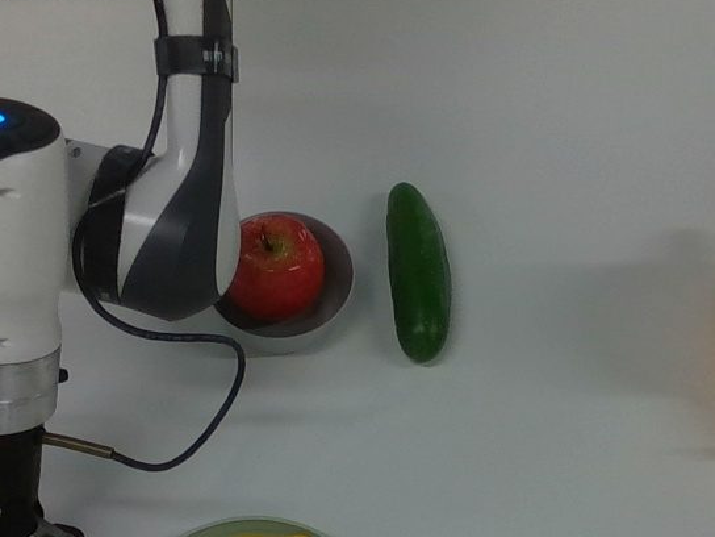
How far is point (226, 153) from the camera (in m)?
0.733
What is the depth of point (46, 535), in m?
0.750
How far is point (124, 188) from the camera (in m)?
0.710
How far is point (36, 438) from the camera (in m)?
0.730
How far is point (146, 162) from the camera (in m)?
0.723
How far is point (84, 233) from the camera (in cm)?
70.9
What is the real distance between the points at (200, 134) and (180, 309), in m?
0.110
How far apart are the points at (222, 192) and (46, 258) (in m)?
0.126
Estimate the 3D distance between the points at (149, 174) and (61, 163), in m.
0.081
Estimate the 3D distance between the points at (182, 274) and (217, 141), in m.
0.084
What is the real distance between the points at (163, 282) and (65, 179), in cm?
9.7
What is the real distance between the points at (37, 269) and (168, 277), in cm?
9.1
